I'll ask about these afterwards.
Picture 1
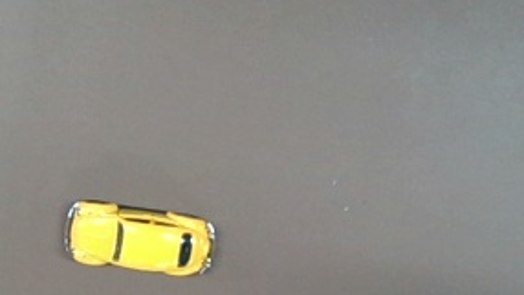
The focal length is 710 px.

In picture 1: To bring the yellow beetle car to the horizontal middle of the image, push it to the right.
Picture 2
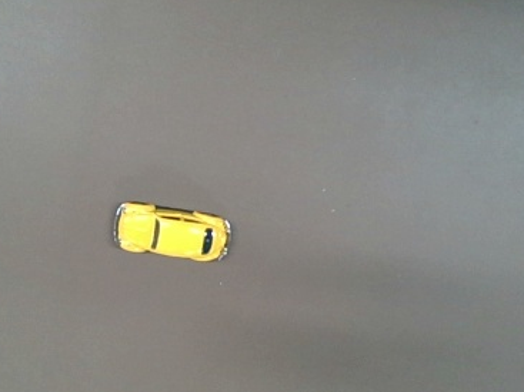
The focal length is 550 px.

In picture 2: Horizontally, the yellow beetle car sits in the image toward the left.
